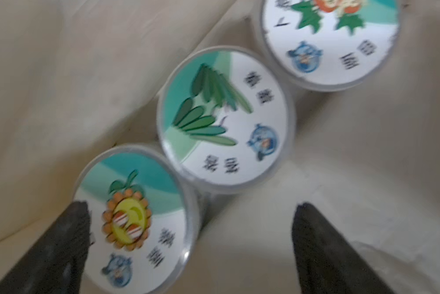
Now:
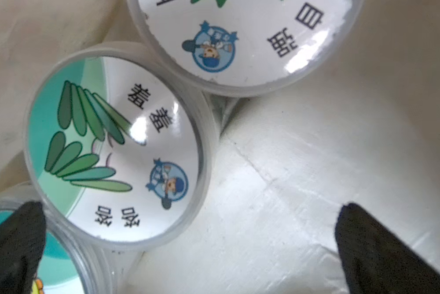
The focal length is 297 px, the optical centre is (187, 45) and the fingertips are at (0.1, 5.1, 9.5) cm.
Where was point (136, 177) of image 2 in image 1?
[240, 136]
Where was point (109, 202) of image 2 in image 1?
[217, 153]
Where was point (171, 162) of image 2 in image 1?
[267, 127]
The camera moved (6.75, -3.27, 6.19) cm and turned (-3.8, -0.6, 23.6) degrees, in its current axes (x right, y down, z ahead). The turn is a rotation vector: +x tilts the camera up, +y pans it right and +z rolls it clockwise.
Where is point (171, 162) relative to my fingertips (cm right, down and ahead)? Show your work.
Same point in image 1: (267, 127)
Lens distortion: small
Without the rotation = (267, 127) rotated by (3.8, 0.6, -23.6) degrees = (291, 68)
Parallax in x = 291 − 171 = 120 px
Pixels from centre = 291 − 187 = 104 px
Depth = (focal length × move right − pixels from centre × move ahead) ÷ parallax = (297 × 6.75 − 104 × 6.19) ÷ 120 = (2004.75 − 643.76) ÷ 120 = 1360.99 ÷ 120 = 11.3 cm
Right of the camera ≈ -0.6 cm
Down from the camera ≈ 4.1 cm
From the fingertips = (right, down, depth) − fingertips = (-0.6, 4.1, 11.3) − (0.1, 5.1, 9.5) = (-0.7, -1.0, 1.8) cm
Between the fingers? no
